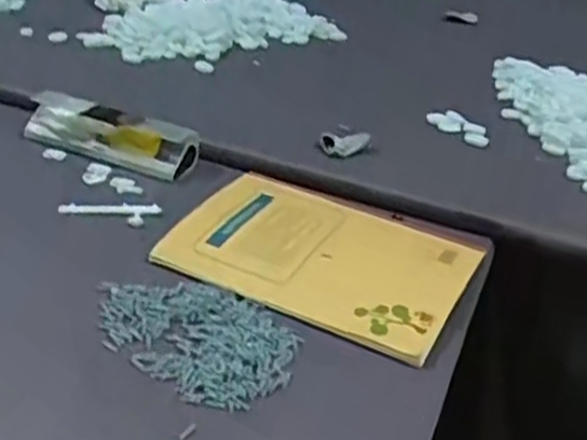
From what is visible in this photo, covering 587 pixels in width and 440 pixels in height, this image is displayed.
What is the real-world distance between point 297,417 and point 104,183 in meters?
0.300

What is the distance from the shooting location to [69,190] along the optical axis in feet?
2.119

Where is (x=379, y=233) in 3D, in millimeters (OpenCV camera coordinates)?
(67, 10, 603)

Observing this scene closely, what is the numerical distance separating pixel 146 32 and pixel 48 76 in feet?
0.410

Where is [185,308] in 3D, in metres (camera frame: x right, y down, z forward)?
(-0.071, 0.058, 0.513)

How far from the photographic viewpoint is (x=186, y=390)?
1.486ft

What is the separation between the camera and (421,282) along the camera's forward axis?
21.60 inches

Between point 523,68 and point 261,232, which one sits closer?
point 261,232

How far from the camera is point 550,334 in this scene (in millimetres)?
664

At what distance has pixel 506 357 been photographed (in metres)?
0.697

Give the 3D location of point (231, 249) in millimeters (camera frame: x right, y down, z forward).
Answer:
(-44, 21, 558)

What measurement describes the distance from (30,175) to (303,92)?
467 millimetres

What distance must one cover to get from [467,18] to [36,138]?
77.8cm

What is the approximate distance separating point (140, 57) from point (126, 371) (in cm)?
50.5

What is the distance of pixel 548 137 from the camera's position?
2.501 feet

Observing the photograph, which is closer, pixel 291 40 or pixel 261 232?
pixel 261 232

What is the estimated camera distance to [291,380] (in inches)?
18.45

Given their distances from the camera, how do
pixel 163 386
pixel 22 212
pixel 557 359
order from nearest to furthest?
pixel 163 386 → pixel 22 212 → pixel 557 359

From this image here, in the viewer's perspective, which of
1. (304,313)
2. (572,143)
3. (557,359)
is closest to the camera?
(304,313)

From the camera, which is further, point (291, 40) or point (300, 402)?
point (291, 40)

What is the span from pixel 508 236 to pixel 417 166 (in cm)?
49.9

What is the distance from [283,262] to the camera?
0.544m

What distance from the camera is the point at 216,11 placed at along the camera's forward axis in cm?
99.3
